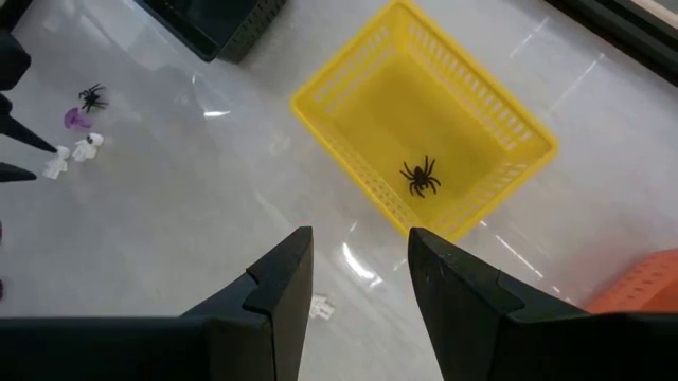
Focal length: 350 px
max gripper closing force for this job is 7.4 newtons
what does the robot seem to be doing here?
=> sorting small toys into baskets
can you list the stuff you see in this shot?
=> there are plastic baskets, toy spiders, small white figures, a little purple piece and black gripper fingers on a shiny pale surface.
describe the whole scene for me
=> a black gripper is looking down at a shiny pale surface with a yellow basket that has a black toy spider in it. off to the left there's another spider, a purple piece and a couple of small white figures, with one more white piece near the gripper. parts of a black basket and an orange-red container show at the edges.
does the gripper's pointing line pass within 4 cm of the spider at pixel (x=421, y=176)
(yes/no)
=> No.
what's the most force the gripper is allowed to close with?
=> the gripper can close with at most 7.4 newtons.
